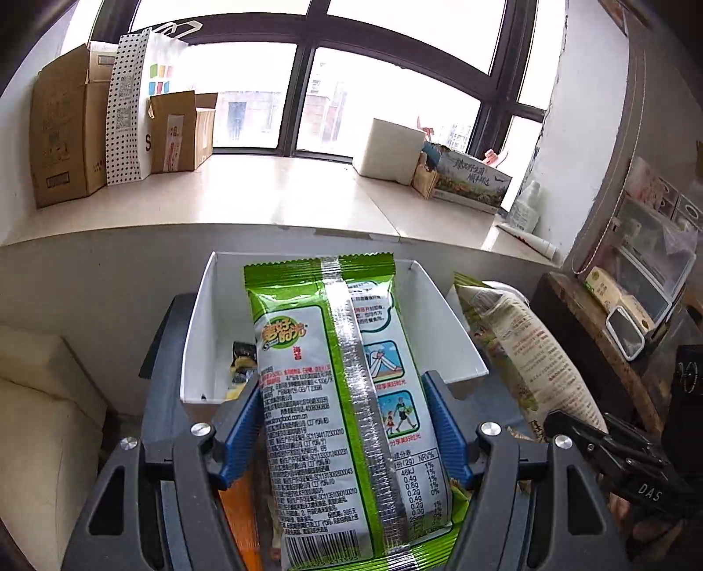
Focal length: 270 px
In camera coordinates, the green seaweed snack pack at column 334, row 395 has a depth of 9 centimetres.
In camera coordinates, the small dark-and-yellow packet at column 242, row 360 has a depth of 31 centimetres.
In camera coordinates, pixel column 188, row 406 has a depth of 17 centimetres.
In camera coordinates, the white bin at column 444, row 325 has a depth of 32 centimetres.
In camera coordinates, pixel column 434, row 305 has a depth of 34 centimetres.
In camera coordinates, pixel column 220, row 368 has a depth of 31 centimetres.
